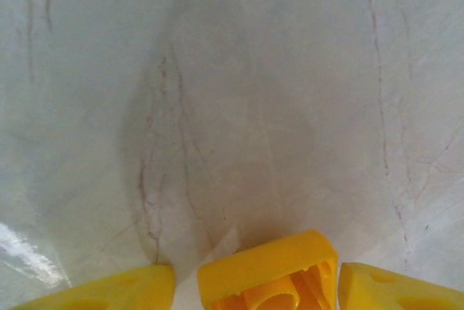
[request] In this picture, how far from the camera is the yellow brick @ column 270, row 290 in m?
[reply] 0.079 m.
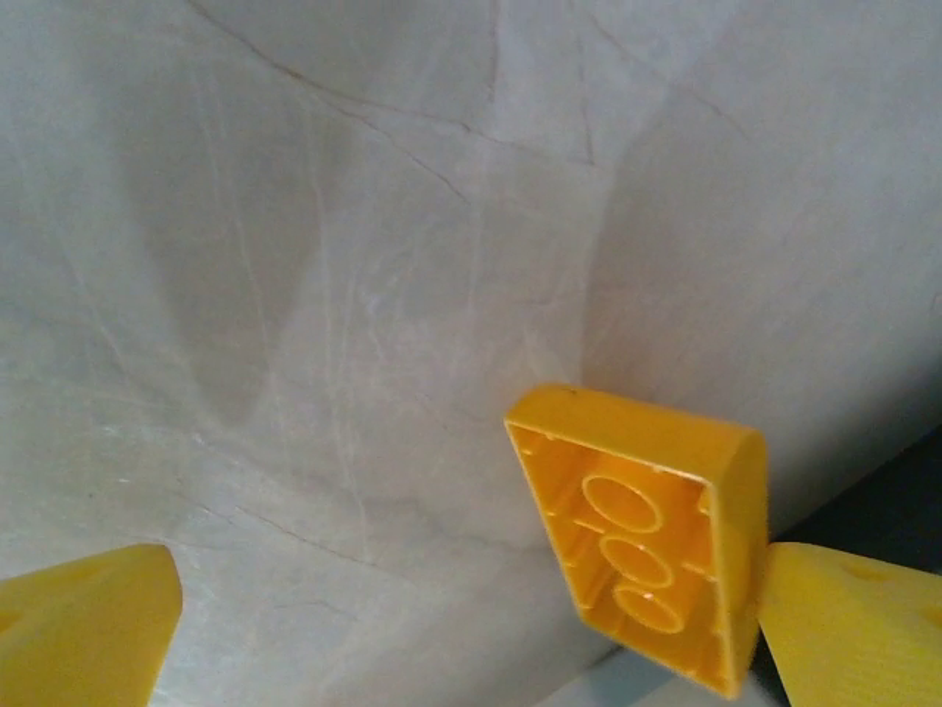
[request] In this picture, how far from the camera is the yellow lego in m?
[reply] 0.088 m.
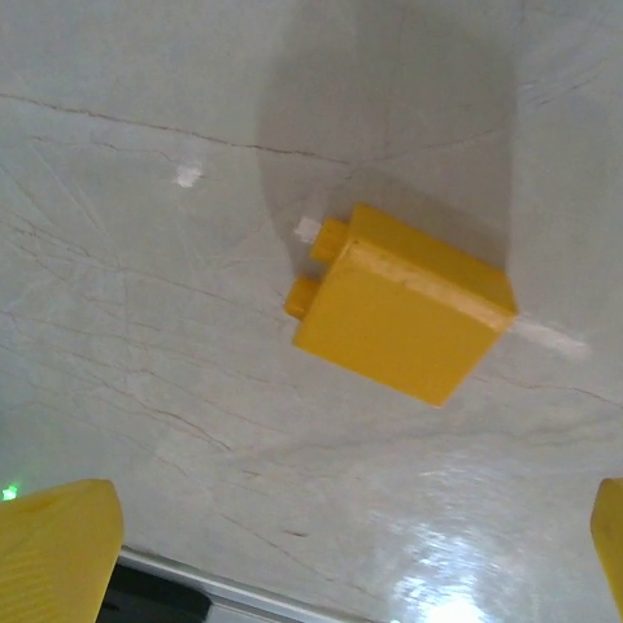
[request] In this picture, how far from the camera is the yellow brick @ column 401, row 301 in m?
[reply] 0.103 m.
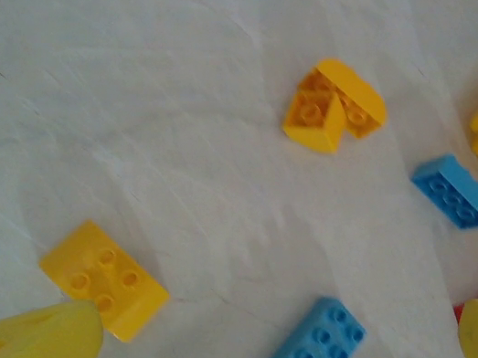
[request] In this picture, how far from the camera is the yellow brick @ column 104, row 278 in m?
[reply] 0.177 m.
